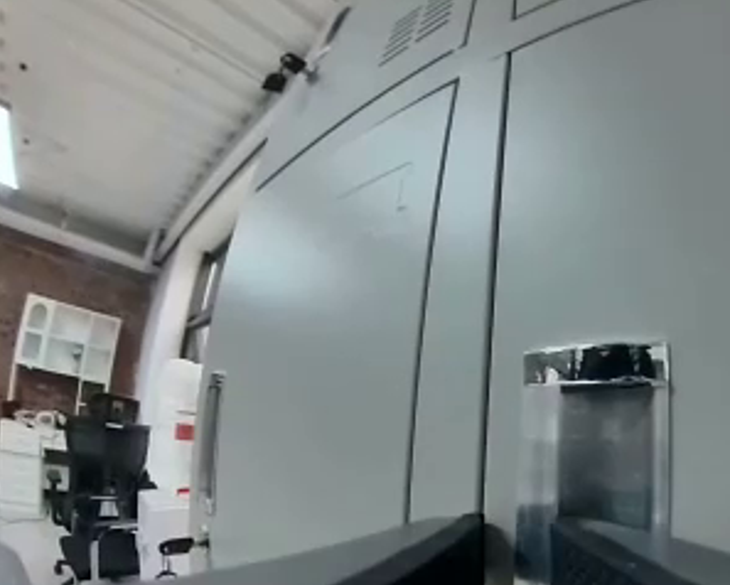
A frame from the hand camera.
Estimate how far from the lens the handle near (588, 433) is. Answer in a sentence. Looking through the camera, the handle near (588, 433) is about 87 mm away.
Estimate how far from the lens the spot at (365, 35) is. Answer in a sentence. Looking through the camera, the spot at (365, 35) is about 328 mm away.
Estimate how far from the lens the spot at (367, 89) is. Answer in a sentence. Looking through the camera, the spot at (367, 89) is about 262 mm away.
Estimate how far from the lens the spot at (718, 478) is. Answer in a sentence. Looking through the camera, the spot at (718, 478) is about 48 mm away.
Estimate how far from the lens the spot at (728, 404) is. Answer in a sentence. Looking through the camera, the spot at (728, 404) is about 51 mm away.
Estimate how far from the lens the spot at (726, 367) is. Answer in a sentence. Looking through the camera, the spot at (726, 367) is about 53 mm away.
